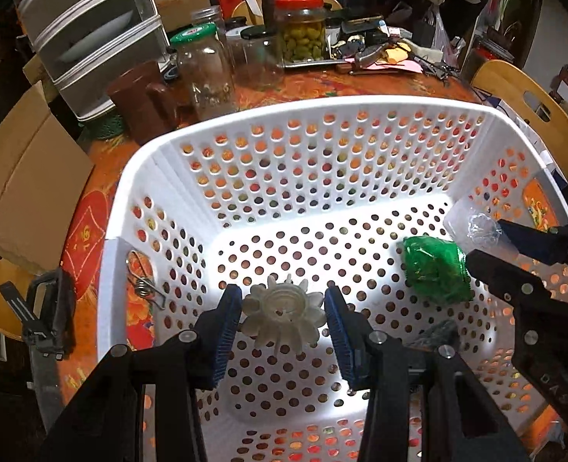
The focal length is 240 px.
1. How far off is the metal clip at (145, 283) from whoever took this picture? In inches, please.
5 in.
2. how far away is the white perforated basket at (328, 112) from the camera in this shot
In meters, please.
0.15 m.
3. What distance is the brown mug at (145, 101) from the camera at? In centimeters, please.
28 cm.
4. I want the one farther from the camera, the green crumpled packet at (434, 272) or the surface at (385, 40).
The surface at (385, 40).
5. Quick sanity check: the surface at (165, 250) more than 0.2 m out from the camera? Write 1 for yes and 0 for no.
0
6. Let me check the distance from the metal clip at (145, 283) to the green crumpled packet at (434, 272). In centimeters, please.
24 cm.
